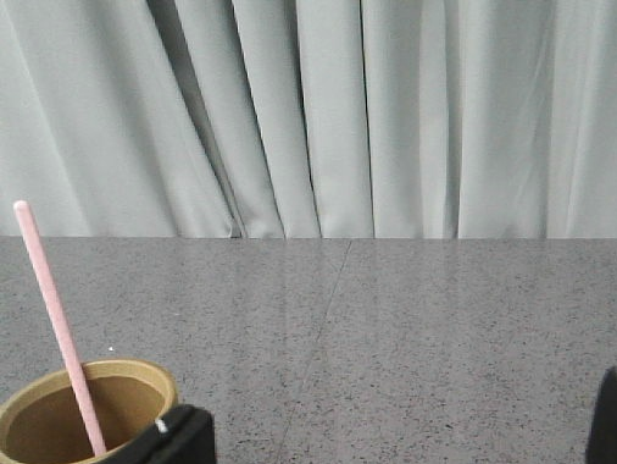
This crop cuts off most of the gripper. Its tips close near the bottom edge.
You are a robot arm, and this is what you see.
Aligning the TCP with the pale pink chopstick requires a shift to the left.
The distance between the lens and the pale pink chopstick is 299 millimetres.
